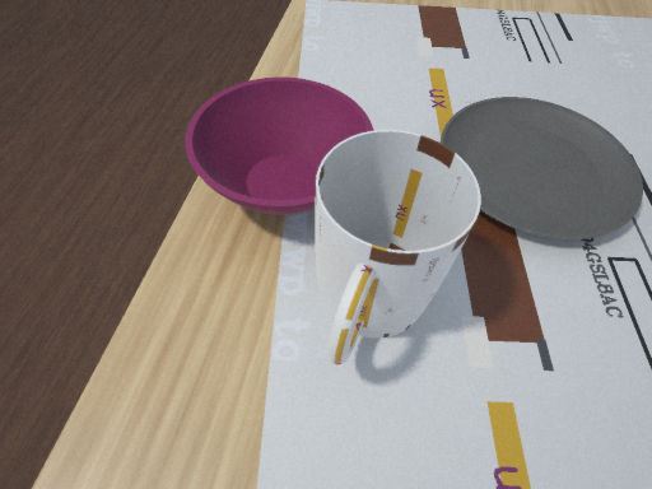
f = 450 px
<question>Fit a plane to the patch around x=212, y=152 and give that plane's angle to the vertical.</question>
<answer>about 33 deg</answer>
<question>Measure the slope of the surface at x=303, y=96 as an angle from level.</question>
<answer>about 63 deg</answer>
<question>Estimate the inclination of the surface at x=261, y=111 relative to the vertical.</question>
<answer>about 34 deg</answer>
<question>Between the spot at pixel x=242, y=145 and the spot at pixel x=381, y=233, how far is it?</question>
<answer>about 127 millimetres</answer>
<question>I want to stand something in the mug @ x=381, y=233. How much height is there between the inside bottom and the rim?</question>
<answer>about 92 millimetres</answer>
